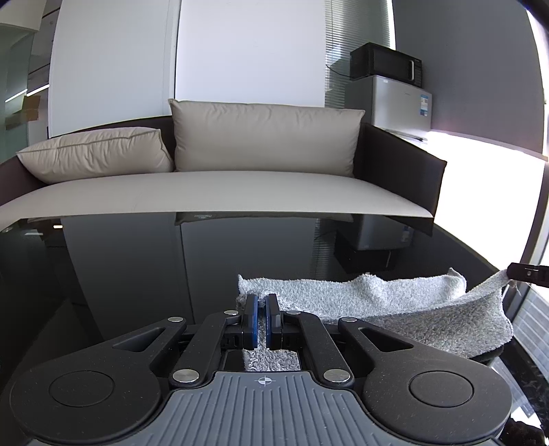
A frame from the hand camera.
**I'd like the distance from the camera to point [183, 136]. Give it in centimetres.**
114.7cm.

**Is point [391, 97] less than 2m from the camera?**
Yes.

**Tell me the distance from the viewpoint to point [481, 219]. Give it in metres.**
1.123m.

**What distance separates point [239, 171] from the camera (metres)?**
1.095m.

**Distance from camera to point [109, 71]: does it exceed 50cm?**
Yes.

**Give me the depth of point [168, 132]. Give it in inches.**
47.5in.

